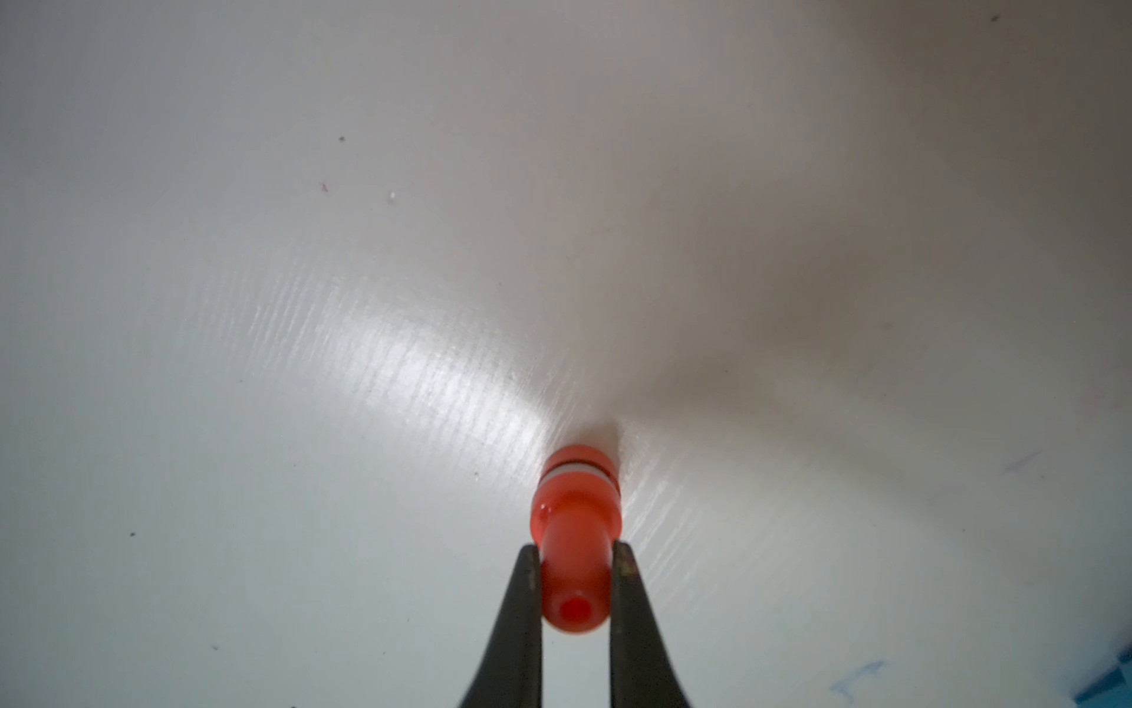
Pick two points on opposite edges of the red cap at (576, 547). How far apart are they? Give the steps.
Real span ~ 4.8 cm
Edges: (576, 445), (576, 632)
Apparent span = 632 - 445 = 187 px
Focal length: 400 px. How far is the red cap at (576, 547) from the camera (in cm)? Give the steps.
Depth = focal length * real span / apparent span = 400 * 4.8 / 187 = 10.3 cm
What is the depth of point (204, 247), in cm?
10.5
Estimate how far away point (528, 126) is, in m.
0.098
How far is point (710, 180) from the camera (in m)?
0.103
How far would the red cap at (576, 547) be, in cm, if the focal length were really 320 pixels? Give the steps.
Depth = focal length * real span / apparent span = 320 * 4.8 / 187 = 8.2 cm
